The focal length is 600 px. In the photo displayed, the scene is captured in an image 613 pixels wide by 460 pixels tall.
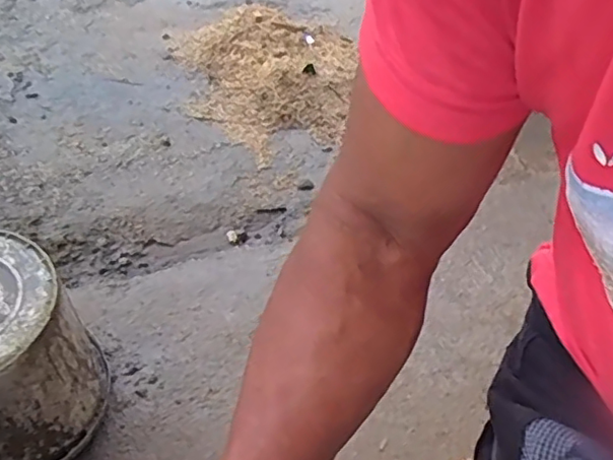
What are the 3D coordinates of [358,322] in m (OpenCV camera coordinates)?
(0.028, 0.049, 0.320)

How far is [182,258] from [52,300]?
51.7 cm

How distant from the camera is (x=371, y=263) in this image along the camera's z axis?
0.33 metres

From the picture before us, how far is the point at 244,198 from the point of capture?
1.44 meters

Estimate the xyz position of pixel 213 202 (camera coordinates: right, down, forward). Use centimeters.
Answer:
(-22.0, -6.5, 140.2)

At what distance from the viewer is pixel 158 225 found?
133.1 cm

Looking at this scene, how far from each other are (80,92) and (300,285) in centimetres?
147.4

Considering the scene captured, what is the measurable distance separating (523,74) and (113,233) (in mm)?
1182

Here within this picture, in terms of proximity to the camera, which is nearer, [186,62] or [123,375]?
[123,375]

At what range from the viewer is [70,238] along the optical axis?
126.5 cm

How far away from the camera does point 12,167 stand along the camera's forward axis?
1332mm

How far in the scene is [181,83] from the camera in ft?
5.70

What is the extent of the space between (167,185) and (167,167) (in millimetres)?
69

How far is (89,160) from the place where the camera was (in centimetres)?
141.6

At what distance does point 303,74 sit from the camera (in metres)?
1.75

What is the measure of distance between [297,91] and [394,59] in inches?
58.68

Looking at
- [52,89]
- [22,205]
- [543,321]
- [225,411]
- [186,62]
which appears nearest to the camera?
[543,321]

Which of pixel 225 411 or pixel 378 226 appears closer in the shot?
pixel 378 226

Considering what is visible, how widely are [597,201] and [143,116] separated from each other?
5.015 feet

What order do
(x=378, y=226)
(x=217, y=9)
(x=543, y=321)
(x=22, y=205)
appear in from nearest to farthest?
(x=378, y=226)
(x=543, y=321)
(x=22, y=205)
(x=217, y=9)

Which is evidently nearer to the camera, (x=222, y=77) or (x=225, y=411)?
(x=225, y=411)

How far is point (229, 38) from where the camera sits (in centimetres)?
186.4

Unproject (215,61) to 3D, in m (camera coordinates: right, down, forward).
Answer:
(-0.275, -0.509, 1.797)
